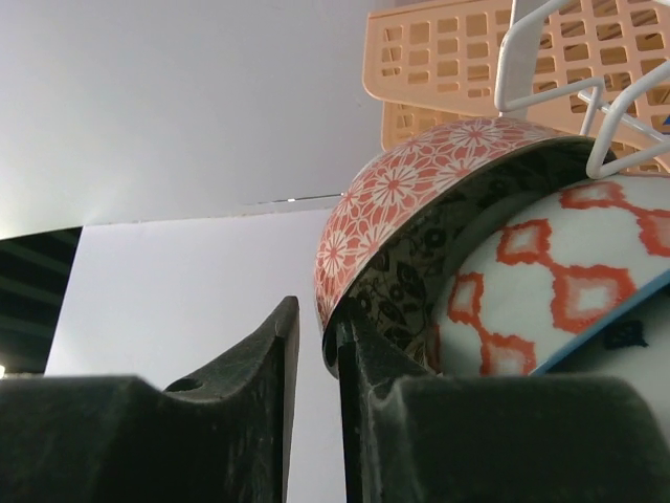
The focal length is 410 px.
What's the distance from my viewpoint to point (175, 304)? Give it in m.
Close to 0.681 m.
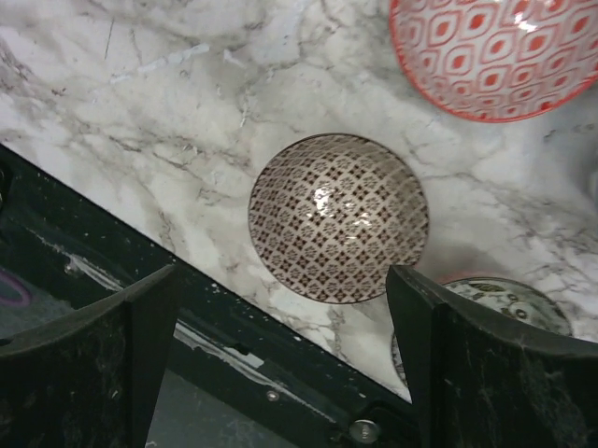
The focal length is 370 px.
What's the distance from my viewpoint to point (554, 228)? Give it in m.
Close to 0.268 m.
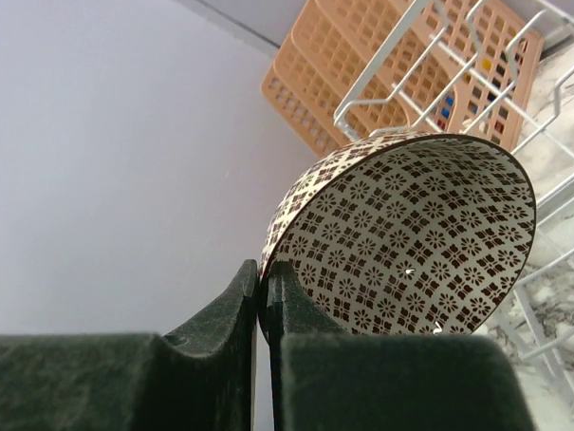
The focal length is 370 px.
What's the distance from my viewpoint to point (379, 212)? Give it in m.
Close to 0.184 m.
